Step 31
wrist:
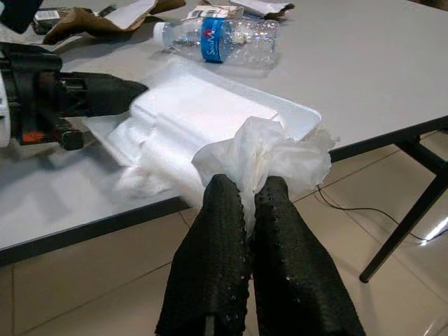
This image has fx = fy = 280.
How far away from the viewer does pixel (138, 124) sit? 8.8 inches
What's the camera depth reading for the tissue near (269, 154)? 3.6 inches
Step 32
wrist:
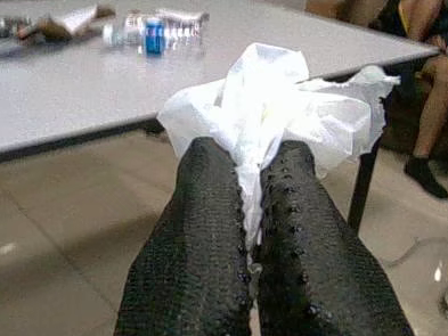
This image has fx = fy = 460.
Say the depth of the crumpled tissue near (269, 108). 3.9 inches
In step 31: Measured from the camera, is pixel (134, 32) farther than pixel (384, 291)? no
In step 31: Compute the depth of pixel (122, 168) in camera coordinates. 8.3 inches
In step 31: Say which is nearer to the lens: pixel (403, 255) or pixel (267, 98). pixel (267, 98)
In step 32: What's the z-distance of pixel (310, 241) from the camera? 2.6 inches
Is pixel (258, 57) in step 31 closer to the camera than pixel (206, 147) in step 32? no
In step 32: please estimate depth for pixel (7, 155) 16.7 inches
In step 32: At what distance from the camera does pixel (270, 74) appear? 4.1 inches
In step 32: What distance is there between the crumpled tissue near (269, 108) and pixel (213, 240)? 1.7 inches
